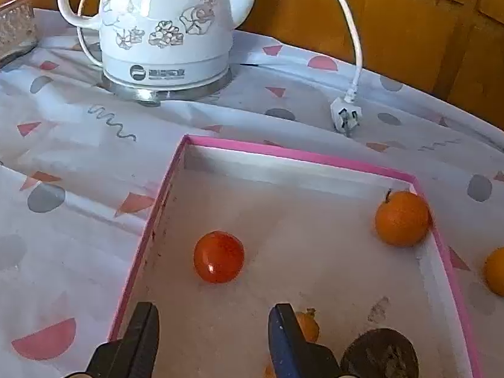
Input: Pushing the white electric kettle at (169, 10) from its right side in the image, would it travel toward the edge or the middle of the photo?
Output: the edge
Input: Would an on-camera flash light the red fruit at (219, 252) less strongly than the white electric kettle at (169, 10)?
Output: no
